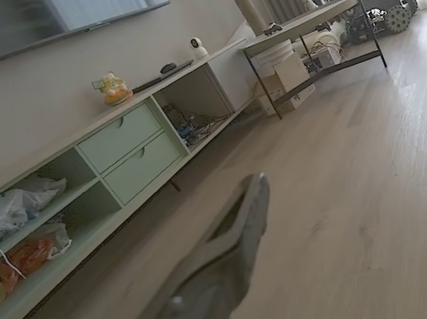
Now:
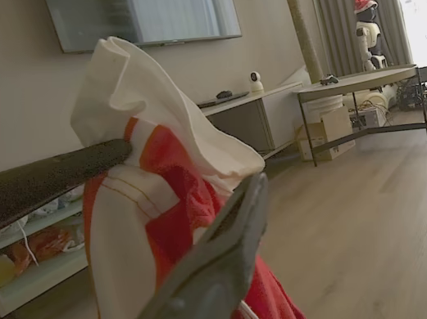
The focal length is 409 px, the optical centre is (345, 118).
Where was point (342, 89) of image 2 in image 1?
[287, 34]
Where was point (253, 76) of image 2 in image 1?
[194, 42]
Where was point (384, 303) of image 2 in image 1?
[369, 224]
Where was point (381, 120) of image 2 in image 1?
[335, 58]
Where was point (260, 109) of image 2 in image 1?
[208, 74]
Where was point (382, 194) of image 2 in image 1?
[351, 127]
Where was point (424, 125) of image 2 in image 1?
[378, 53]
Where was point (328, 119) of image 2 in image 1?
[281, 69]
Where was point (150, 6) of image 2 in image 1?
out of view
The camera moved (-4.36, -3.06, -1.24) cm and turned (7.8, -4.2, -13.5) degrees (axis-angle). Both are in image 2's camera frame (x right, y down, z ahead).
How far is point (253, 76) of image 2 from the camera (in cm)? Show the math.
Same point in image 1: (194, 42)
Lens distortion: small
Without the rotation = (194, 42) rotated by (-7.8, 4.2, 13.5) degrees = (244, 71)
Disparity in x = 244 - 253 = -9 px, too small to triangulate
Depth by eye ≈ 263.0 cm
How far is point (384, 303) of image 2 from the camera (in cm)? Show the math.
Same point in image 1: (369, 224)
Lens distortion: small
Without the rotation = (369, 224) rotated by (-7.8, 4.2, 13.5) degrees = (367, 293)
Disparity in x = 367 - 384 = -17 px
Pixels from centre = 367 - 345 = 22 px
Depth = (focal length * move right - pixels from centre * move ahead) / disparity = (409 * (-4.36) - 22 * (-1.24)) / (-17) = (-1783.24 - (-27.28)) / (-17) = -1755.96 / (-17) = 103.3 cm
